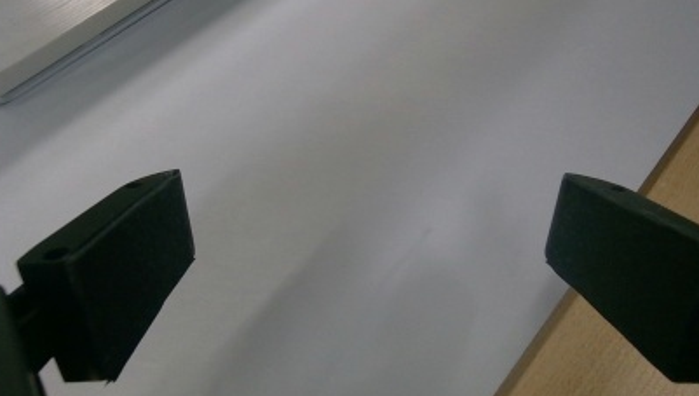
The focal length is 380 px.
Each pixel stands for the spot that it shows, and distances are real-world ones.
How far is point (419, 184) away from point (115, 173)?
0.129 meters

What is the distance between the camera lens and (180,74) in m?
0.188

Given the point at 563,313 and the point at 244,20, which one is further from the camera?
the point at 244,20

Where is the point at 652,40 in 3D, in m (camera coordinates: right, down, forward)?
(0.132, -0.068, 0.165)

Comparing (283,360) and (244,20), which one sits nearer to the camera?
(283,360)

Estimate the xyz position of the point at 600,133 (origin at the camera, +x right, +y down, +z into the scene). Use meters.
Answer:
(0.096, -0.025, 0.145)

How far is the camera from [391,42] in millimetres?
183

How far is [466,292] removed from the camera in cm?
12.2

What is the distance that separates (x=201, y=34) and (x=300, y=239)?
0.453 ft

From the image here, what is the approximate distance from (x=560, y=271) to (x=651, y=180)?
0.085 m

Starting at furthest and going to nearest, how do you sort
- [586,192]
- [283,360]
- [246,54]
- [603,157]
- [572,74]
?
[246,54] → [572,74] → [603,157] → [283,360] → [586,192]

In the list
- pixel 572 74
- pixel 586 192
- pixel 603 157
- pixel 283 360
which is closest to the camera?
pixel 586 192

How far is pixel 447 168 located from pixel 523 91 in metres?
0.051

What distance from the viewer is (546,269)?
0.403 feet

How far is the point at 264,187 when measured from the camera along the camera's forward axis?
150mm

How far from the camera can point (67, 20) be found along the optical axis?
0.196m

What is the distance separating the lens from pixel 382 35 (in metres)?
0.186

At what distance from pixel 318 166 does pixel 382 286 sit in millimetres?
55

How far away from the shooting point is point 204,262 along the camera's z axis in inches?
5.36

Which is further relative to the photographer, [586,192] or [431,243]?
[431,243]

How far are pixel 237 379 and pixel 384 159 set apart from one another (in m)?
0.092

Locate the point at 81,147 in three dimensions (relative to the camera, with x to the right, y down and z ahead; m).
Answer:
(-0.124, -0.023, 0.171)

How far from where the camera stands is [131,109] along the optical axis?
180 mm
